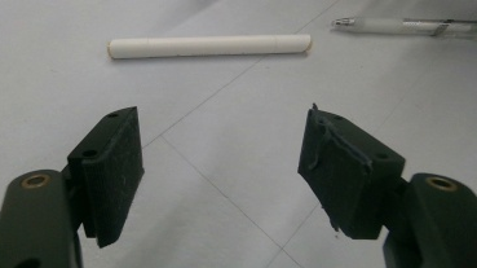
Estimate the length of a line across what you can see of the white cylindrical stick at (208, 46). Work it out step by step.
Real size ≈ 14.2 cm
Opposite edges: (109, 48), (310, 44)
Apparent size = √((310 - 109)² + (48 - 44)²) = 201 px
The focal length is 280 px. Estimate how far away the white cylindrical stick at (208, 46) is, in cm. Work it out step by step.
Depth = focal length · real size / apparent size = 280 · 14.2 / 201 = 19.8 cm
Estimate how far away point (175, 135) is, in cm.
16.9
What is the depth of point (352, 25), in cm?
22.4
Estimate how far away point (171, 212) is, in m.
0.15
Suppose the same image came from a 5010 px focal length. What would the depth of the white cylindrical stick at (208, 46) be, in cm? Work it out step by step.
Depth = focal length · real size / apparent size = 5010 · 14.2 / 201 = 353.9 cm
